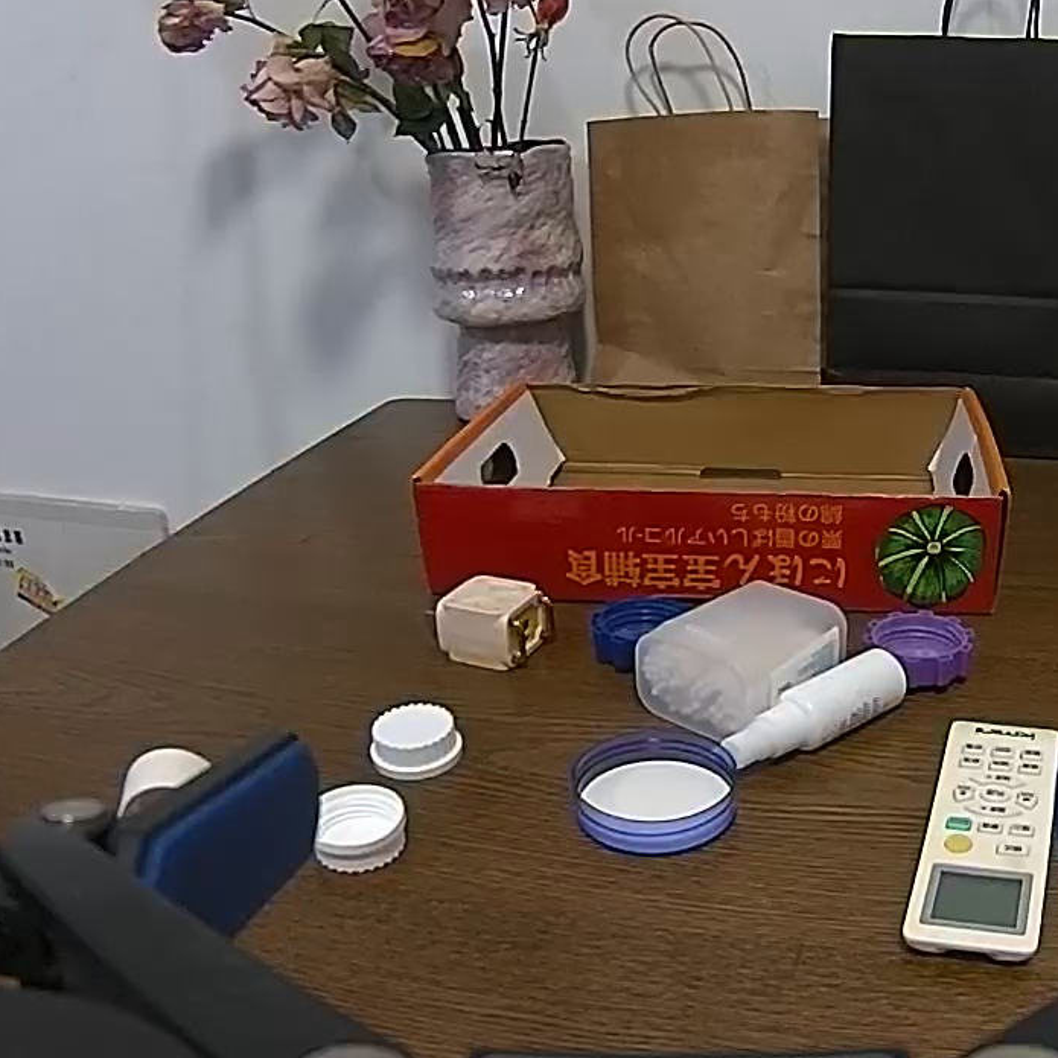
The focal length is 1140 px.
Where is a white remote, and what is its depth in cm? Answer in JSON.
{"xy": [982, 841], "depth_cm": 39.9}
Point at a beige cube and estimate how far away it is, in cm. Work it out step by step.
Location: (492, 623)
Edge pixels: (434, 623), (550, 623)
Size in the image = 550 - 434 = 116 px
Physical size: about 6.1 cm
Depth = focal length * physical size / size in the image = 1140 * 6.1 / 116 = 59.9 cm
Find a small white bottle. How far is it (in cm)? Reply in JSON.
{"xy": [827, 707], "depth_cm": 48.7}
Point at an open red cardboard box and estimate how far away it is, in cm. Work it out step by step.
Location: (713, 551)
Edge pixels: (411, 487), (1011, 502)
Size in the image = sqrt((1011 - 411)^2 + (502 - 487)^2) = 600 px
Physical size: about 33.2 cm
Depth = focal length * physical size / size in the image = 1140 * 33.2 / 600 = 63.1 cm
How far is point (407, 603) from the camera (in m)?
0.649
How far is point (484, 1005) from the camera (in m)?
0.347
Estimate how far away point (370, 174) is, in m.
1.056
